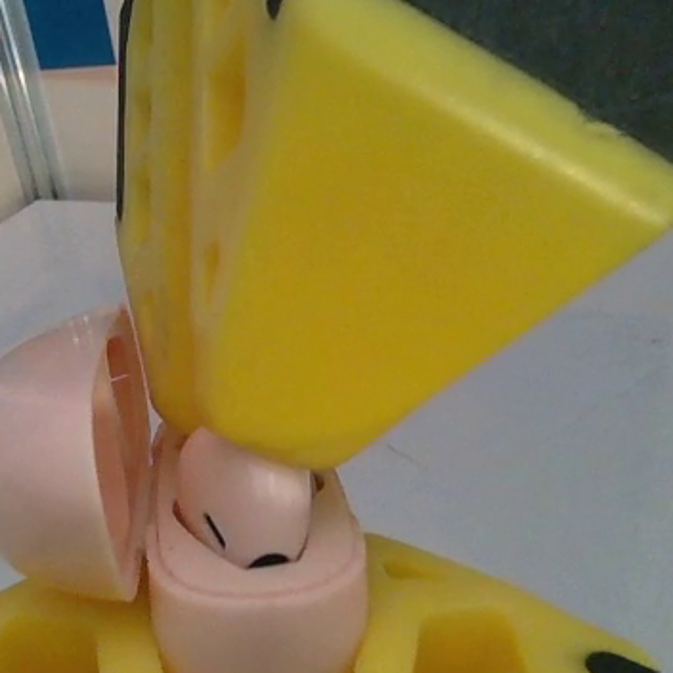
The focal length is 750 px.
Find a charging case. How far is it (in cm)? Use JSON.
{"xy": [249, 645], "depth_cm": 6.1}
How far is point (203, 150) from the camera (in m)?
0.061
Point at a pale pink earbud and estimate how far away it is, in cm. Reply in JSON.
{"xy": [245, 515], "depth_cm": 6.3}
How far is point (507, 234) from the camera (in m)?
0.051
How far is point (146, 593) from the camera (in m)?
0.071
